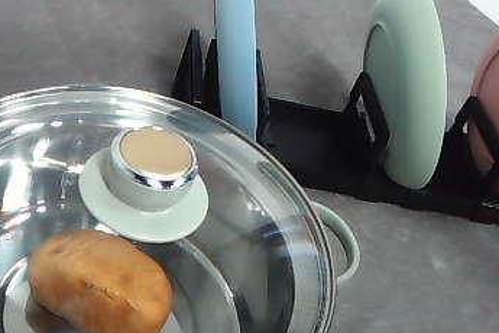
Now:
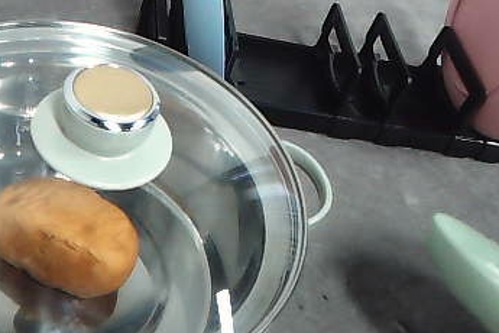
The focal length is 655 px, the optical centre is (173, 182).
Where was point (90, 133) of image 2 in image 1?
[133, 190]
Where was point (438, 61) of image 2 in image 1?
[464, 129]
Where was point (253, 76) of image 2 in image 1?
[284, 138]
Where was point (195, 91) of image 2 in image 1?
[230, 153]
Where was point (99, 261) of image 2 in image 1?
[135, 310]
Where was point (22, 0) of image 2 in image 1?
[66, 64]
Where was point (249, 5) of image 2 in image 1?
[280, 72]
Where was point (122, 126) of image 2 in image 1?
[163, 184]
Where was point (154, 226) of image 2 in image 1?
[186, 280]
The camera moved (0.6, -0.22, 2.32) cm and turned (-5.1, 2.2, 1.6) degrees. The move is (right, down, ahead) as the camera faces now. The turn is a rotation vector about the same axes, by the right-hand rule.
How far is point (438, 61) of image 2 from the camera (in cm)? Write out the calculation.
Match in image 1: (464, 129)
Lens distortion: small
With the camera's turn undone = (464, 129) rotated by (5.1, -2.2, -1.6) degrees = (435, 63)
Disparity in x = 435 − 438 = -3 px, too small to triangulate
Depth ≈ 70.6 cm
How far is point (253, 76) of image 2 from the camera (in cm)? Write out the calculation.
Match in image 1: (284, 138)
Lens distortion: small
With the camera's turn undone = (284, 138) rotated by (5.1, -2.2, -1.6) degrees = (257, 77)
Disparity in x = 257 − 253 = 4 px, too small to triangulate
Depth ≈ 66.3 cm
